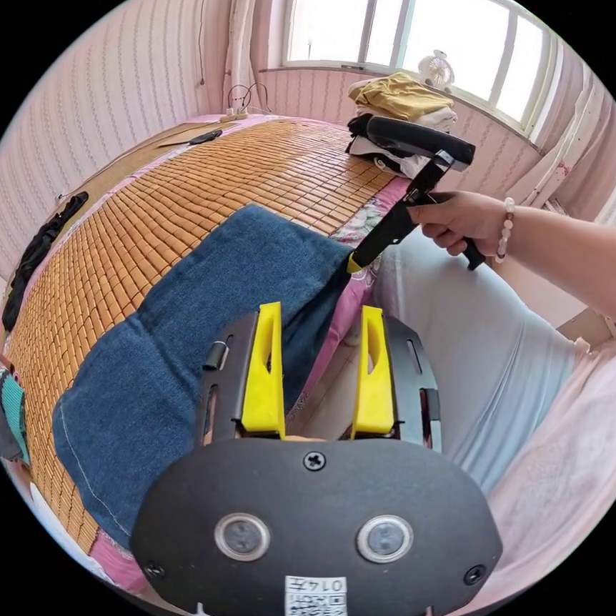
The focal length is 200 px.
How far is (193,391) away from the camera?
0.244 meters

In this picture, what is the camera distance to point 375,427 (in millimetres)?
60

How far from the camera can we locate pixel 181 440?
215 mm

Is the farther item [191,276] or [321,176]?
[321,176]

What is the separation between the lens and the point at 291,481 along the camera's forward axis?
4.2cm

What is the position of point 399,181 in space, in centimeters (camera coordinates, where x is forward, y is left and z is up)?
(57.5, -31.6, 44.2)

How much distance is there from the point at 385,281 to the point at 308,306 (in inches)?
6.49

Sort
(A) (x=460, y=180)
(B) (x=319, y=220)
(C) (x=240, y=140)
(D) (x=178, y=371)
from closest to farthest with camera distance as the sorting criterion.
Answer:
(D) (x=178, y=371), (B) (x=319, y=220), (C) (x=240, y=140), (A) (x=460, y=180)

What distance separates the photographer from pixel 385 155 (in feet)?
1.891

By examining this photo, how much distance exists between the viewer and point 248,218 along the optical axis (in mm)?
372

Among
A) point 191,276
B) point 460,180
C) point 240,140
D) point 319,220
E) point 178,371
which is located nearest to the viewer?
point 178,371

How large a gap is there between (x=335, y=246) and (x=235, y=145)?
0.826 m

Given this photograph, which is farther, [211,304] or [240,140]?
[240,140]

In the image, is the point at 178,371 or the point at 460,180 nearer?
the point at 178,371

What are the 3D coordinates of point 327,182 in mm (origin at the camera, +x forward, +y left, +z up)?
(535, -55, 377)

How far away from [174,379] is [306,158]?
2.578 feet

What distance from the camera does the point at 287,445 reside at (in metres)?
0.051

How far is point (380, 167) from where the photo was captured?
1.973 feet

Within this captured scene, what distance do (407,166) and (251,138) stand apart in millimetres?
762

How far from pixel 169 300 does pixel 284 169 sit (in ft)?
1.785

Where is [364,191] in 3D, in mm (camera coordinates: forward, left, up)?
(520, -162, 345)

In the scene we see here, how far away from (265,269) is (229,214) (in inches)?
9.05

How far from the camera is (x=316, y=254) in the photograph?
14.63 inches
